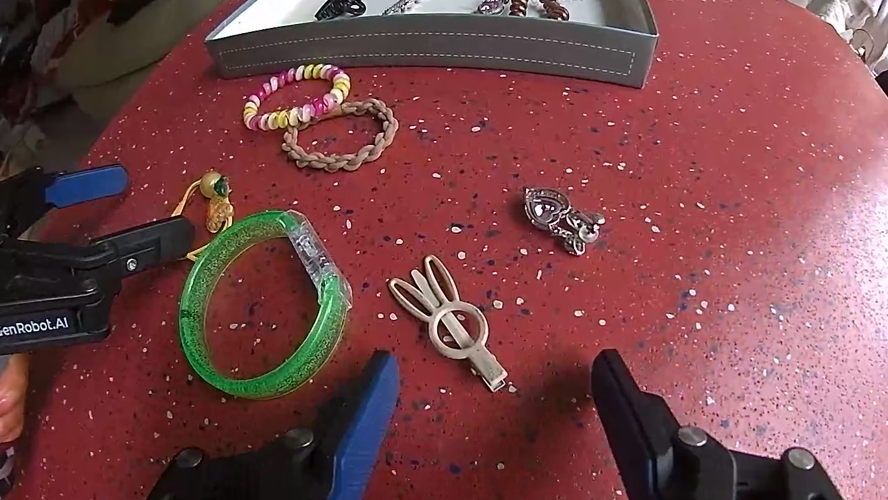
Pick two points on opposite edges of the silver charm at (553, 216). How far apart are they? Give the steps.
Real size ≈ 3.1 cm
Endpoints: (525, 201), (596, 239)
Apparent size = √((596 - 525)² + (239 - 201)²) = 81 px
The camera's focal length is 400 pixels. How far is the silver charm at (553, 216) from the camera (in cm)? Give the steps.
Distance = focal length × real size / apparent size = 400 × 3.1 / 81 = 15.3 cm
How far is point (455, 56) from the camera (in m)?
0.202
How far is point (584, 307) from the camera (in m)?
0.139
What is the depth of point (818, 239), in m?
0.154
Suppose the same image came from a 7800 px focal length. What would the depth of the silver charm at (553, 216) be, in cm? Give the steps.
Distance = focal length × real size / apparent size = 7800 × 3.1 / 81 = 298.5 cm
